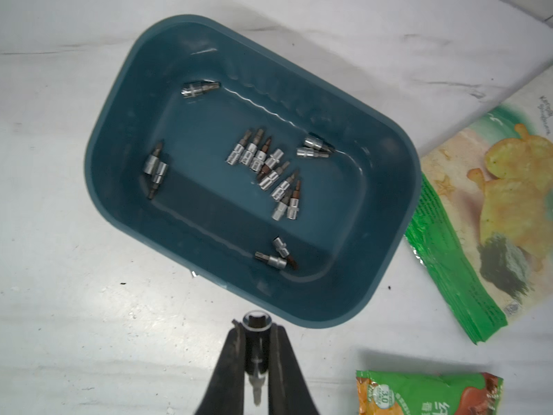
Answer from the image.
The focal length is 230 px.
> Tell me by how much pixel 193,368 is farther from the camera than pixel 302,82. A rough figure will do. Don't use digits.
two inches
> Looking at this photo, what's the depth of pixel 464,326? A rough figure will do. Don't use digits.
ten inches
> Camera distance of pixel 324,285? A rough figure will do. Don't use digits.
ten inches
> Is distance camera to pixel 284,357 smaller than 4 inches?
yep
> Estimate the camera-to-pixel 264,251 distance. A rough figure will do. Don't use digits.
ten inches
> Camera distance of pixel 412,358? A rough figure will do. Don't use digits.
ten inches
